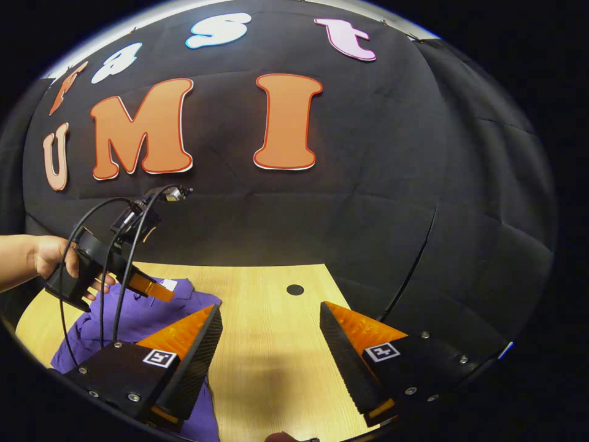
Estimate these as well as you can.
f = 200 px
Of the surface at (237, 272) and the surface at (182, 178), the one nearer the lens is the surface at (182, 178).
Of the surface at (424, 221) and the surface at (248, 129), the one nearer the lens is the surface at (248, 129).
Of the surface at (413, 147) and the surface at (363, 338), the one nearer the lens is the surface at (363, 338).
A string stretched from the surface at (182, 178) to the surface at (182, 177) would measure 0.6 cm.
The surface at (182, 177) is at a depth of 43.5 cm.
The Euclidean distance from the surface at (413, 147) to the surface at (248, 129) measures 50.3 cm.
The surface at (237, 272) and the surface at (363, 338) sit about 58.9 cm from each other.
